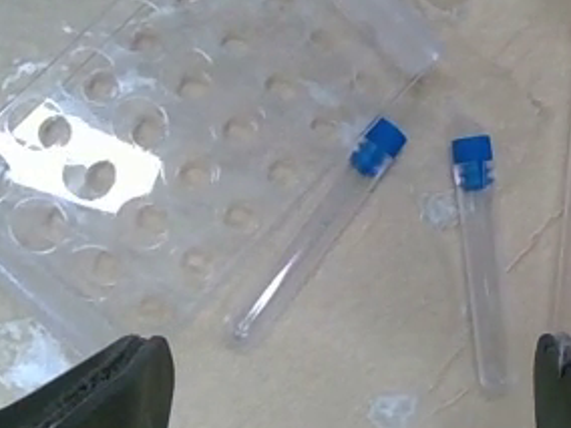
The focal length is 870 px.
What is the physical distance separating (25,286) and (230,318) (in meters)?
0.062

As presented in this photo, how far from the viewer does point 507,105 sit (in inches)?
11.10

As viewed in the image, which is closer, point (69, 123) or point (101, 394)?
point (101, 394)

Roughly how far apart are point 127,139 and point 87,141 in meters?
0.012

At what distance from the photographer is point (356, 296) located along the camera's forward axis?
0.913ft

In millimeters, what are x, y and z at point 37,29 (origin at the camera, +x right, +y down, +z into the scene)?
(-74, -56, 272)

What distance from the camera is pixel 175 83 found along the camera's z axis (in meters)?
0.274

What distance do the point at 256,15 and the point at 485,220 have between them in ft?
0.326

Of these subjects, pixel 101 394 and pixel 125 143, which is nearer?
pixel 101 394

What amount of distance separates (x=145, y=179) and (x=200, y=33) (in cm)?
4.9

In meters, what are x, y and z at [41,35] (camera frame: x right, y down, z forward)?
(-0.073, -0.054, 0.272)

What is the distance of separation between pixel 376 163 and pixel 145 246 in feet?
0.249

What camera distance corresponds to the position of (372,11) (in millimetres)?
278

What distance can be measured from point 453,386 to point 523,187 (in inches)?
2.76

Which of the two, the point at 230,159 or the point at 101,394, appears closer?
the point at 101,394

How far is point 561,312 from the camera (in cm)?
28.3

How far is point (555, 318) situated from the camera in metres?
0.283

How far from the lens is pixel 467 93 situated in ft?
0.921

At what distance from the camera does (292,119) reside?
0.907 ft

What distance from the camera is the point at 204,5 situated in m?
0.275

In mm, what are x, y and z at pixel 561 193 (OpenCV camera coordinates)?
(94, -7, 283)
